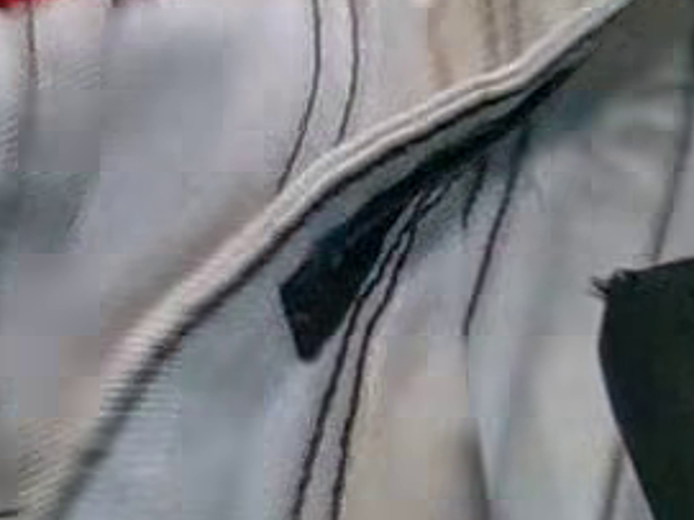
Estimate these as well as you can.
How distant is the spot at pixel (649,344) from the spot at pixel (685,326)? Use cm. 0.6
The spot at pixel (377,418) from the spot at pixel (387,331), distance? Use cm. 1.3
Give me the depth of the spot at pixel (377,418). Use cm. 13.2
The spot at pixel (628,377) or the spot at pixel (387,331): which one is farther away from the camera? spot at pixel (387,331)
